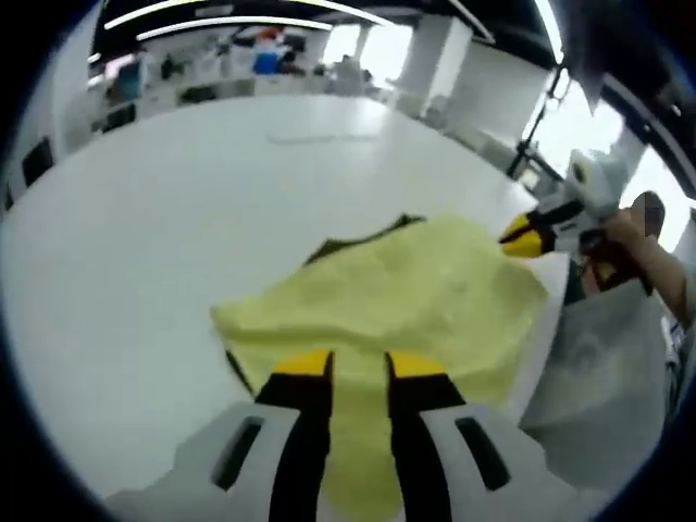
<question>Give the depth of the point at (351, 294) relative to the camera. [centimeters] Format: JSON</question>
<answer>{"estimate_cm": 20.5}</answer>
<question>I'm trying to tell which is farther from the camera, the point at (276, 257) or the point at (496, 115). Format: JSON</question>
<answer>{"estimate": "point at (496, 115)"}</answer>
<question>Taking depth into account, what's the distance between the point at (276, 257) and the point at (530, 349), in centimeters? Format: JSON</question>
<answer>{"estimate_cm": 31.0}</answer>
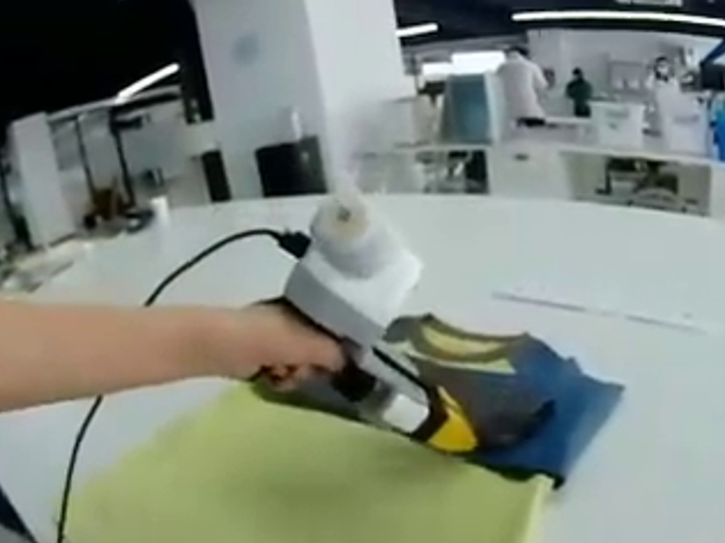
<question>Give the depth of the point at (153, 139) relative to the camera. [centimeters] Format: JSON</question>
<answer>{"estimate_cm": 629.1}</answer>
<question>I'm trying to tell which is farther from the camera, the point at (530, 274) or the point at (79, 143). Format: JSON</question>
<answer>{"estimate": "point at (79, 143)"}</answer>
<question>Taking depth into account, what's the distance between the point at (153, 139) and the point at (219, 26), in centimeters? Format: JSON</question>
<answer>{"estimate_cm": 366.9}</answer>
